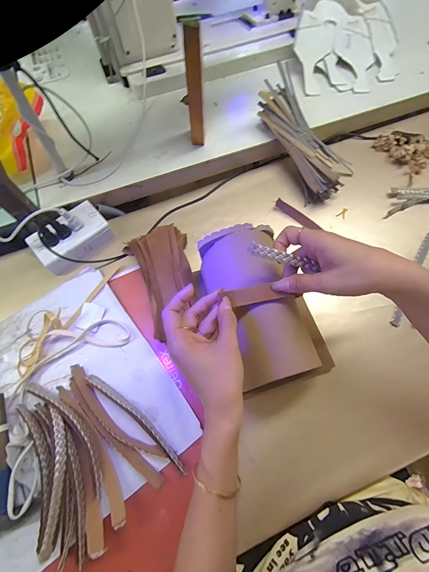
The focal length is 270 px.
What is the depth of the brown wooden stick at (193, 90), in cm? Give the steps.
Edge pixels: (191, 19), (197, 145)
Physical size ≈ 20.3 cm
Apparent size = √((197 - 191)² + (145 - 19)²) = 126 px
Depth = focal length · physical size / apparent size = 270 · 20.3 / 126 = 43.5 cm
